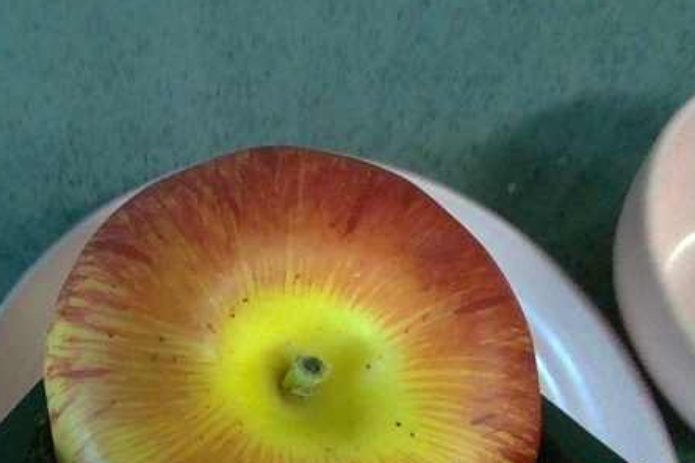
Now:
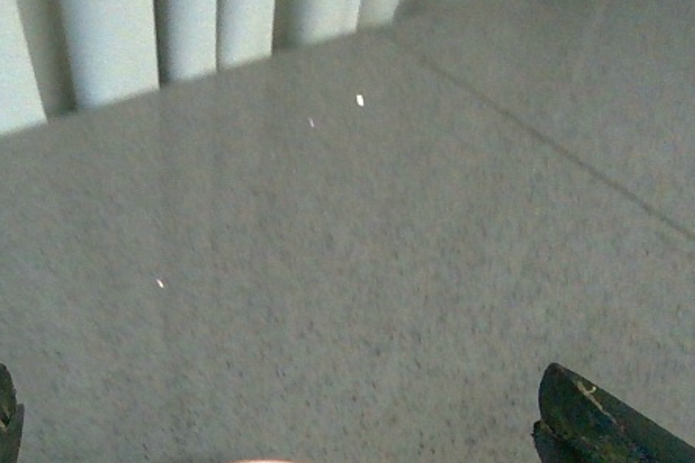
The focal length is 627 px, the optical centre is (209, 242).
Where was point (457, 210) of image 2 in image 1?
out of view
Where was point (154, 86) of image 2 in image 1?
out of view
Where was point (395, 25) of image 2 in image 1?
out of view
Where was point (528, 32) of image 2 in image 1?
out of view
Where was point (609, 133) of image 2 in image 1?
out of view
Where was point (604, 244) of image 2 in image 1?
out of view
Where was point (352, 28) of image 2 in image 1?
out of view
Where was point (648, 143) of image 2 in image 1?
out of view
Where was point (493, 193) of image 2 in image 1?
out of view
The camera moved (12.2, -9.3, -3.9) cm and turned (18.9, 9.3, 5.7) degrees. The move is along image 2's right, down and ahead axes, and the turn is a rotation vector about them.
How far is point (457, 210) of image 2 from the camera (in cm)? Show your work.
Match in image 1: out of view, so can't triangulate
Depth ≈ 45.3 cm
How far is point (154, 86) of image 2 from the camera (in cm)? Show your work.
Match in image 1: out of view, so can't triangulate
Depth ≈ 55.1 cm
